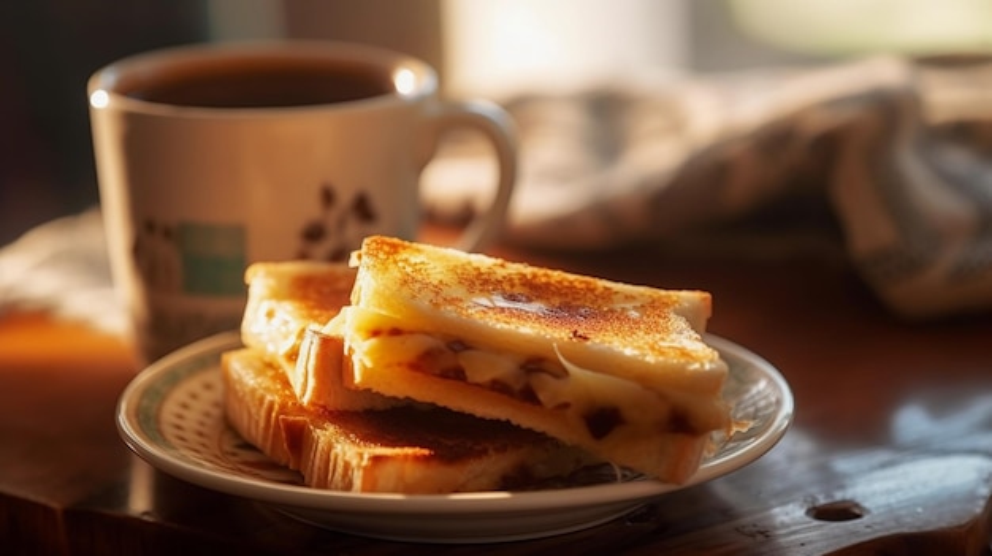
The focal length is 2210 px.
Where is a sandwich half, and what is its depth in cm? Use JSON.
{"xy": [536, 350], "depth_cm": 53.3}
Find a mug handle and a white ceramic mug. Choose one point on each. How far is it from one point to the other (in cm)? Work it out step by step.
Mug handle: pixel (504, 160), depth ~ 73.3 cm
White ceramic mug: pixel (262, 168), depth ~ 67.0 cm
Gap in the image plane ~ 7.4 cm
Depth gap = 73.3 - 67.0 = 6.3 cm
Straight-line distance = sqrt(gap in the image plane**2 + depth gap**2) = sqrt(7.4**2 + 6.3**2) = 9.7 cm
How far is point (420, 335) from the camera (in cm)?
53.7
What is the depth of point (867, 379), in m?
0.686
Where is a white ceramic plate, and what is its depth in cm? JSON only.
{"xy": [236, 466], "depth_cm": 57.3}
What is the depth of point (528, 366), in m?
0.534
